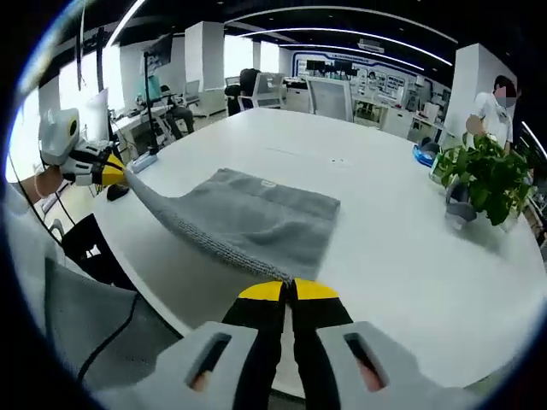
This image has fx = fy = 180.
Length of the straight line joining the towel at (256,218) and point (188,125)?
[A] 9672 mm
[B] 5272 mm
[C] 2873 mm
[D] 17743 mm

[C] 2873 mm

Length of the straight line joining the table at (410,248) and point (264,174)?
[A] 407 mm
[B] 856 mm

[A] 407 mm

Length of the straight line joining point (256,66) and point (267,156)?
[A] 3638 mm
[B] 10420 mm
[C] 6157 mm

[C] 6157 mm

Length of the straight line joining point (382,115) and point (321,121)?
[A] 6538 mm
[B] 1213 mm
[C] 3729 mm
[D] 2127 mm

[D] 2127 mm

